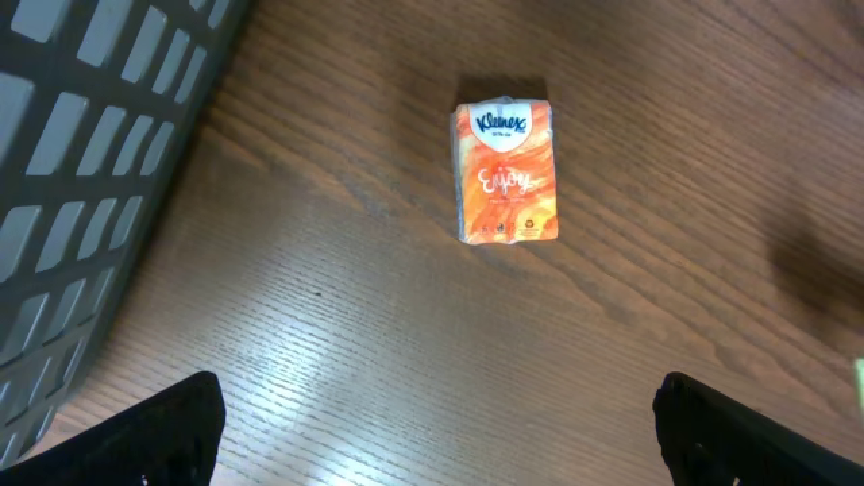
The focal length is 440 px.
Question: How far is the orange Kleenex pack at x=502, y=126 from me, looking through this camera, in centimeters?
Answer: 22.9

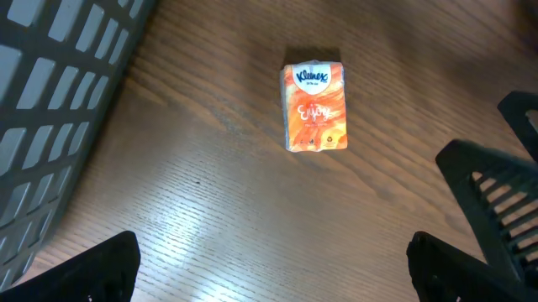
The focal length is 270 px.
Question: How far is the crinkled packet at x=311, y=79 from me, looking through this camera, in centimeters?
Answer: 23.1

